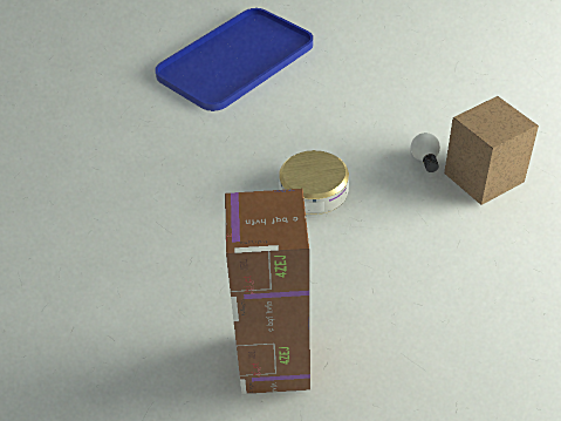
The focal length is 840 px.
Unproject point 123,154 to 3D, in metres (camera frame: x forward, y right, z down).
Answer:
(1.107, -0.209, -0.075)

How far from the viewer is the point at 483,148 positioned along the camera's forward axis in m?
0.973

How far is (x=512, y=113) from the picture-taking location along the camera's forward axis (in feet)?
3.276

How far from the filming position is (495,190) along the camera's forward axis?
1022 millimetres

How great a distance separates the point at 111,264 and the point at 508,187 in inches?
19.21

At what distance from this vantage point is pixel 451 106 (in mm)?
1155

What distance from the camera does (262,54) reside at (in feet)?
4.088

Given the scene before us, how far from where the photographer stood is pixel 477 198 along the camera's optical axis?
1025 mm

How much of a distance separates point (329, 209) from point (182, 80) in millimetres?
336

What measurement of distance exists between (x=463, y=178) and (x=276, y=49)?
376 mm

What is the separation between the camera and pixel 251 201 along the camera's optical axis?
73.6cm

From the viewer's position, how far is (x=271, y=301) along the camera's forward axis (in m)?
0.745

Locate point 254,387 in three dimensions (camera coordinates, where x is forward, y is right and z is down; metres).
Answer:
(0.844, -0.026, 0.178)

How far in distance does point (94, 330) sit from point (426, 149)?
0.460 m

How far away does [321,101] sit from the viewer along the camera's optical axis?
1.171 meters

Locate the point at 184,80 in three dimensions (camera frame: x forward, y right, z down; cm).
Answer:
(120.9, -13.9, -18.8)
